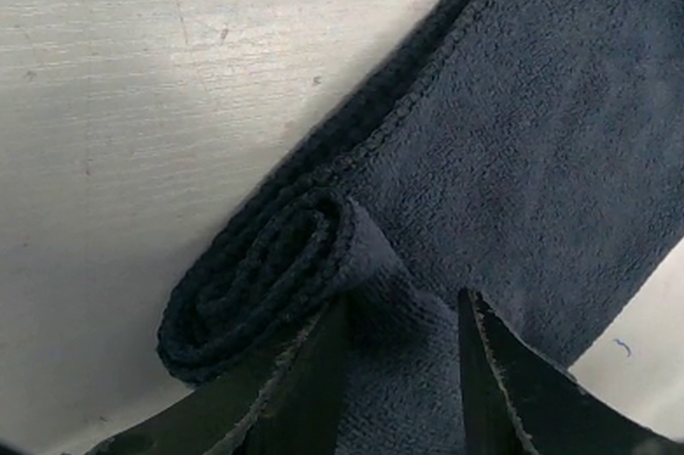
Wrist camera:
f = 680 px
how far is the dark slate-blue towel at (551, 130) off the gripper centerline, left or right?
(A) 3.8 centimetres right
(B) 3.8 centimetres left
(A)
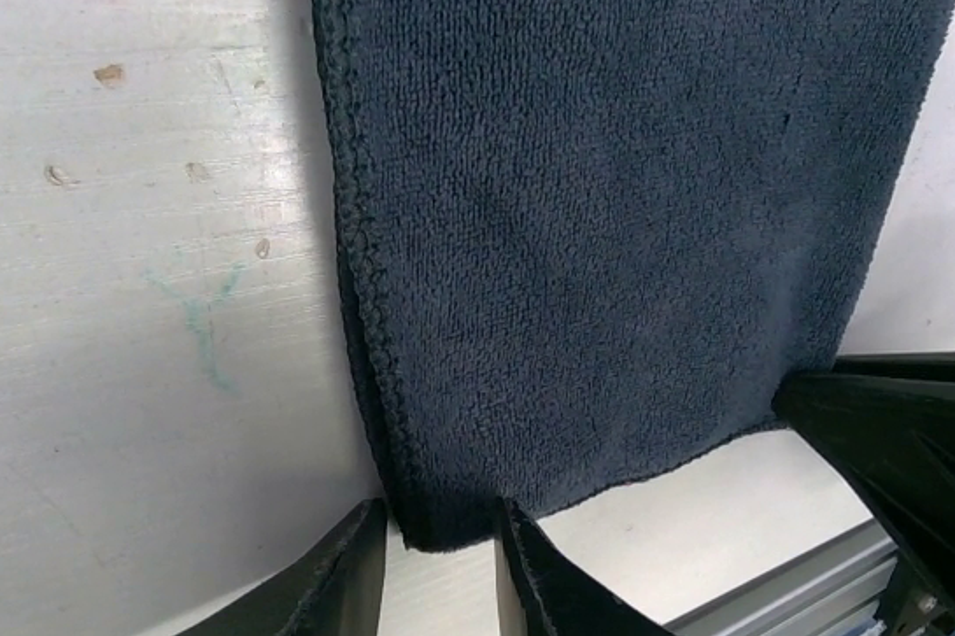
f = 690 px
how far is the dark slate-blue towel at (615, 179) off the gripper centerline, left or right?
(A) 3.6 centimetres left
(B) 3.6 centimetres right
(B)
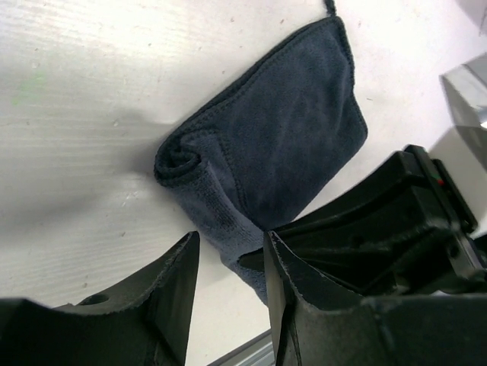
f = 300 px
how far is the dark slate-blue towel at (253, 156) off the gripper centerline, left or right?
1.2 centimetres right
